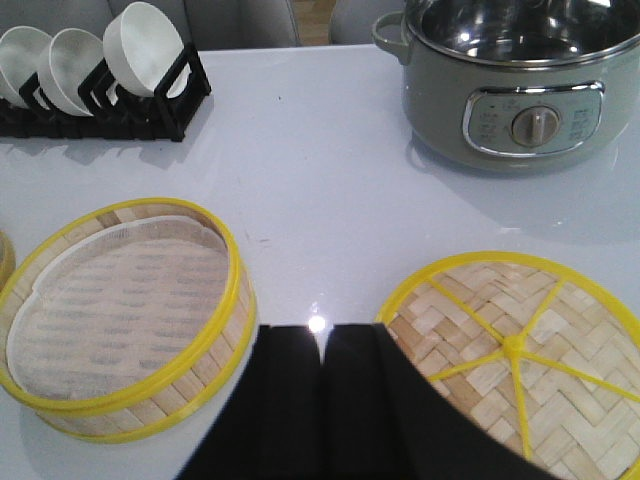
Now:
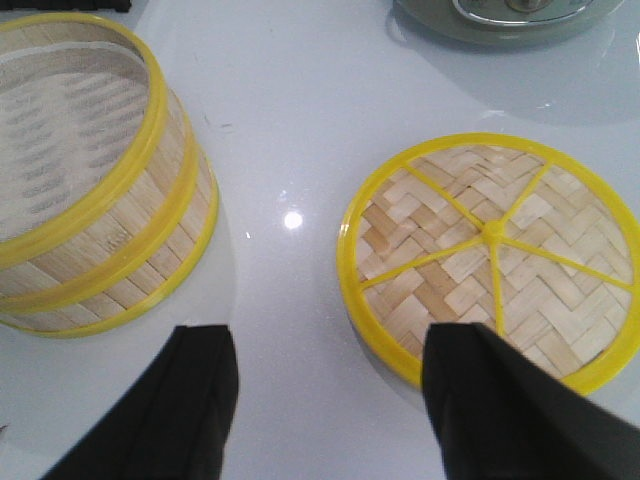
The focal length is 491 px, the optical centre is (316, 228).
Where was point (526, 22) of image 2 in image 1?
[532, 154]
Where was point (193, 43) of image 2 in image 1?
[236, 168]
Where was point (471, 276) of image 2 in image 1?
[495, 389]
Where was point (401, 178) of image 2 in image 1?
[424, 292]
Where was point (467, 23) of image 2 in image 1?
[479, 154]
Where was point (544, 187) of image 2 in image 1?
[559, 303]
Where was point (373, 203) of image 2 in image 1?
[399, 315]
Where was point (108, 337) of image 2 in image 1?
[148, 443]
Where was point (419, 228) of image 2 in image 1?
[443, 340]
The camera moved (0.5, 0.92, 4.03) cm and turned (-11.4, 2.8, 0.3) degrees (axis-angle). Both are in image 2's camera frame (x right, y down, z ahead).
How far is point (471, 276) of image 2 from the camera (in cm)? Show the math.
In image 1: (495, 389)
Lens distortion: small
Corrected for the turn = (495, 389) rotated by (11.4, -2.8, -0.3) degrees = (462, 284)
Shift in x = 462 - 471 = -9 px, too small to triangulate
Depth by eye ≈ 33.7 cm
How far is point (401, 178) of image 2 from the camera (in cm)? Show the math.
In image 1: (424, 292)
Lens distortion: small
Corrected for the turn = (424, 292) rotated by (11.4, -2.8, -0.3) degrees = (399, 193)
Shift in y = 193 - 178 = 15 px
Pixels from centre = 193 - 228 = -35 px
Depth = (focal length * move down - pixels from centre * move ahead) / shift = (491 * 0.92 - (-35) * 4.03) / 15 = (451.72 - (-141.05)) / 15 = 592.77 / 15 = 39.5 cm
